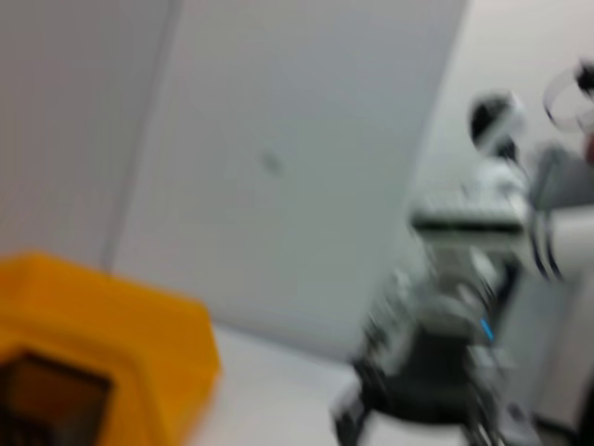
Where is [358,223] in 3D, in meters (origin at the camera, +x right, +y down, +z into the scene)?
(0.101, -0.003, 0.840)

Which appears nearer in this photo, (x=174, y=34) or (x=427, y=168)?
(x=174, y=34)

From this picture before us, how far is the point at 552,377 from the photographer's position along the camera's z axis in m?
2.866

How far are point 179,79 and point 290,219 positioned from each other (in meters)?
0.261

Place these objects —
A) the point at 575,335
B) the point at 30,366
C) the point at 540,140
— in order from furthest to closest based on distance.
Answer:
the point at 575,335 → the point at 540,140 → the point at 30,366

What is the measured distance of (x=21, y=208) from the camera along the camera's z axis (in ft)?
2.017

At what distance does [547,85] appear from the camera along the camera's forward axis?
98.15 inches

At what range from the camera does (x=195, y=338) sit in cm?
53.8

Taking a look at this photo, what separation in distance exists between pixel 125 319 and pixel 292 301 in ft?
1.166

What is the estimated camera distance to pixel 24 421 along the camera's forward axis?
304mm

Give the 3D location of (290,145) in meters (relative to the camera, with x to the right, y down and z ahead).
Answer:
(0.001, -0.118, 0.831)

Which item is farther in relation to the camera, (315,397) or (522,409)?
(522,409)

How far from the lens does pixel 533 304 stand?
1.966 m

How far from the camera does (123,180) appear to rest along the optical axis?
84.0cm

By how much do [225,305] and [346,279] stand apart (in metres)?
0.189

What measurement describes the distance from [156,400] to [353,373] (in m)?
0.438

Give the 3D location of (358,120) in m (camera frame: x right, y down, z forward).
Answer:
(0.099, -0.153, 0.820)

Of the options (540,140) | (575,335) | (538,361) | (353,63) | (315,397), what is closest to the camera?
(315,397)

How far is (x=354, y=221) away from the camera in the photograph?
0.840 meters

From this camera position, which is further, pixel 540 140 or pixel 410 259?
pixel 540 140

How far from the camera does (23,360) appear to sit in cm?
38.0

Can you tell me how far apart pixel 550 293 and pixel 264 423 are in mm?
1639

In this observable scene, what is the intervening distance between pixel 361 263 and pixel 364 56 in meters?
0.300
